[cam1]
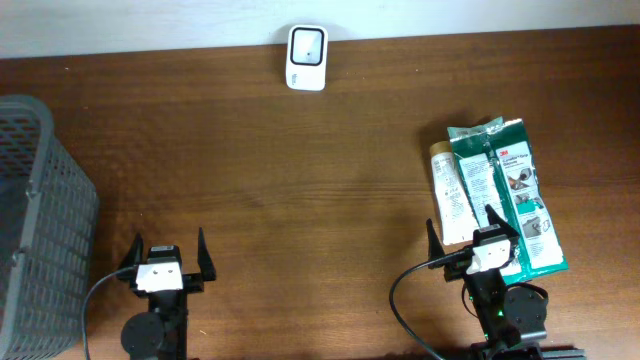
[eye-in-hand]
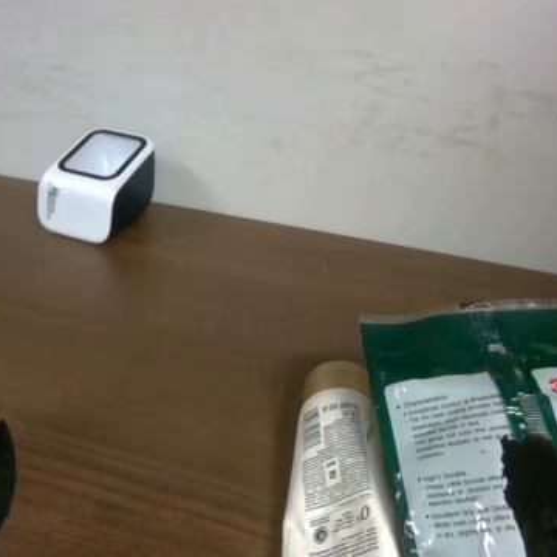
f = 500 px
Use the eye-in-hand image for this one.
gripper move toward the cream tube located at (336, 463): Right by 2 in / down by 5 in / forward by 5 in.
